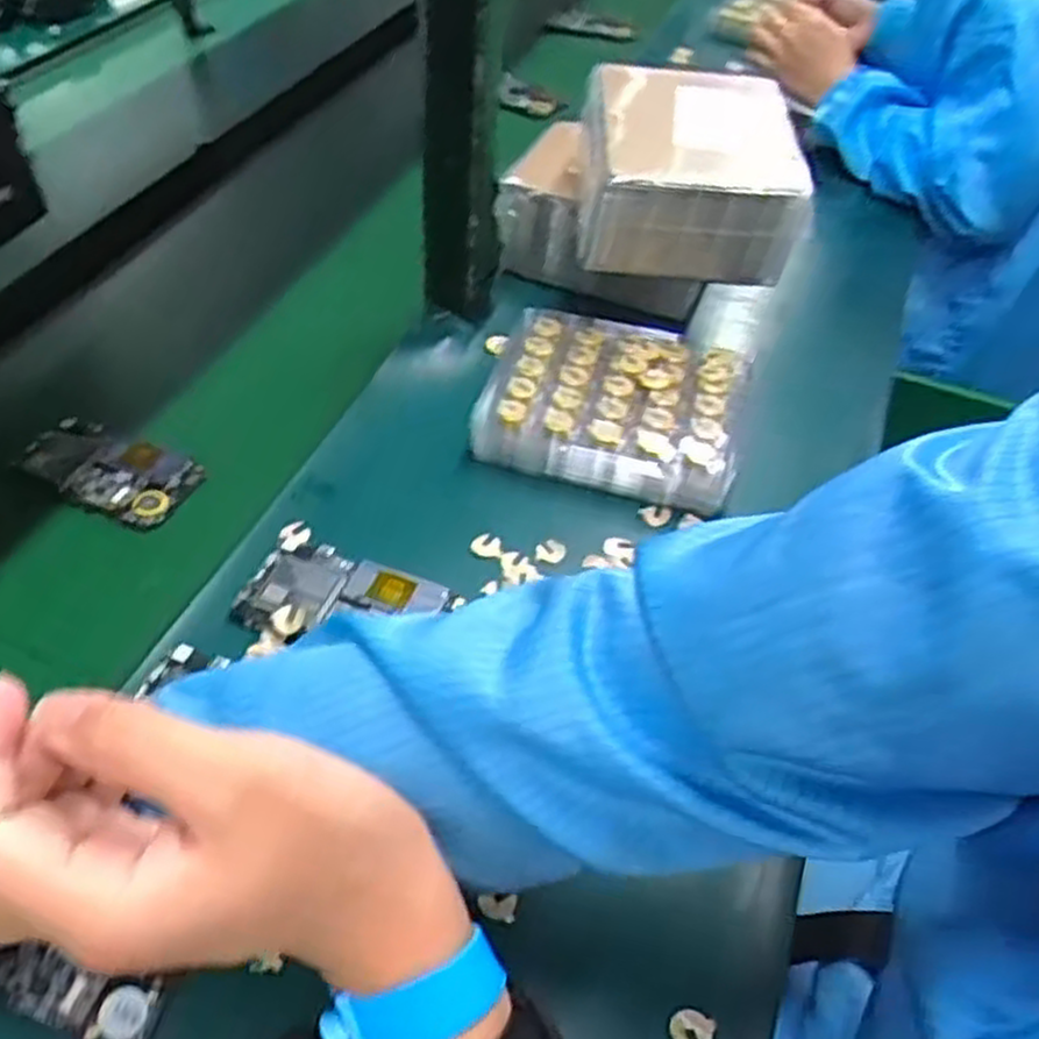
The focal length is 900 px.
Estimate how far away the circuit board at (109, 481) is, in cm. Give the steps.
Opposite edges: (30, 442), (184, 502)
True size ≈ 11.3 cm
Size in the image = √((184 - 30)² + (502 - 442)²) = 165 px
Distance = focal length × true size / size in the image = 900 × 11.3 / 165 = 61.6 cm
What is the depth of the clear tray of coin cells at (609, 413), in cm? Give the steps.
Opposite edges: (470, 414), (733, 478)
True size ≈ 19.2 cm
Size in the image = √((733 - 470)² + (478 - 414)²) = 271 px
Distance = focal length × true size / size in the image = 900 × 19.2 / 271 = 63.8 cm
